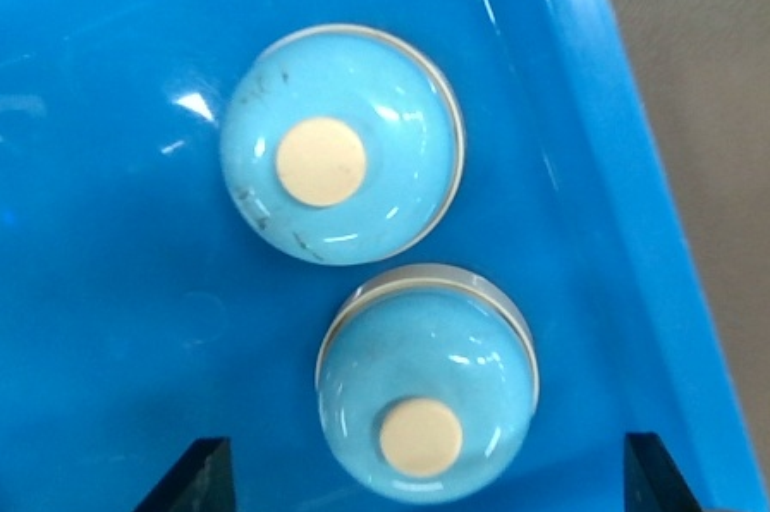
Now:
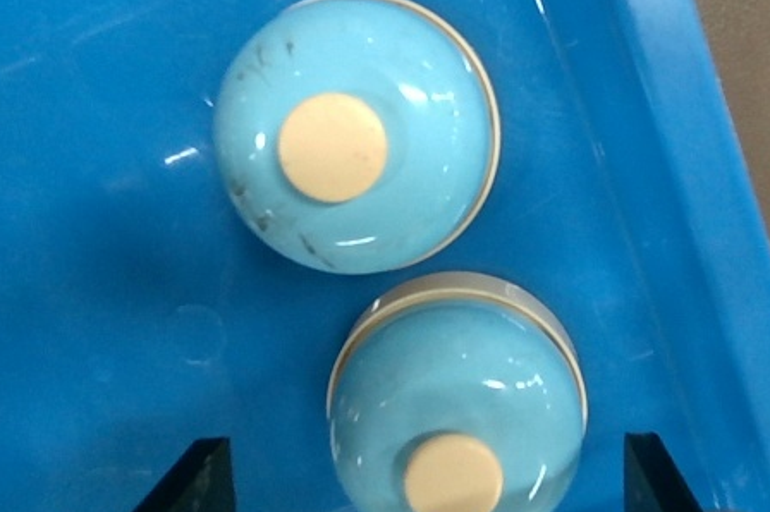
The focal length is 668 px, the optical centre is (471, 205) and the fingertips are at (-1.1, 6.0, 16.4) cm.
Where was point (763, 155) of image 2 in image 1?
[690, 164]
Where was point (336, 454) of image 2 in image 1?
[323, 419]
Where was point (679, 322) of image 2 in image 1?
[616, 305]
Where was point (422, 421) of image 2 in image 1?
[396, 388]
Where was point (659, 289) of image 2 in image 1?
[599, 277]
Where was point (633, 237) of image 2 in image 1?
[578, 233]
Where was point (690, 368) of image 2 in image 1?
[625, 345]
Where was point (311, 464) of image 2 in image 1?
[302, 431]
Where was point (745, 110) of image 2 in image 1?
[674, 126]
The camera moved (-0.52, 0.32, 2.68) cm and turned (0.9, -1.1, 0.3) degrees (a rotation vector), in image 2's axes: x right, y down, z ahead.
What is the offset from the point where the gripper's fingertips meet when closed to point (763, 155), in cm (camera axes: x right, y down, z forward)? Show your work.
Match in image 1: (690, 164)
Lens distortion: small
Without the rotation = (690, 164) rotated by (-0.9, 1.1, -0.3) degrees = (704, 173)
Shift in x = 704 − 763 = -59 px
Pixels from centre = 704 − 471 = 233 px
Depth = (focal length × move right − pixels from centre × move ahead) / shift = (668 × (-0.52) − 233 × 2.68) / (-59) = (-347.36 − 624.44) / (-59) = -971.8 / (-59) = 16.5 cm
Right of the camera = (x − centre x) × depth / focal length = (763 − 471) × 16.5 / 668 = 7.2 cm
Down from the camera = (y − centre y) × depth / focal length = (155 − 205) × 16.5 / 668 = -1.2 cm
From the fingertips = (right, down, depth) − fingertips = (7.2, -1.2, 16.5) − (-1.1, 6.0, 16.4) = (8.3, -7.2, 0.1) cm
Between the fingers? no
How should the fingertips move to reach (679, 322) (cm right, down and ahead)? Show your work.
Match in image 1: (616, 305)
Lens distortion: small
Without the rotation = (616, 305) rotated by (-0.9, 1.1, -0.3) degrees = (630, 315)
Shift in x = 630 − 679 = -49 px
Pixels from centre = 630 − 471 = 159 px
Depth = (focal length × move right − pixels from centre × move ahead) / shift = (668 × (-0.52) − 159 × 2.68) / (-49) = (-347.36 − 426.12) / (-49) = -773.48 / (-49) = 15.8 cm
Right of the camera = (x − centre x) × depth / focal length = (679 − 471) × 15.8 / 668 = 4.9 cm
Down from the camera = (y − centre y) × depth / focal length = (322 − 205) × 15.8 / 668 = 2.8 cm
From the fingertips = (right, down, depth) − fingertips = (4.9, 2.8, 15.8) − (-1.1, 6.0, 16.4) = (6.0, -3.2, -0.6) cm
Between the fingers? no
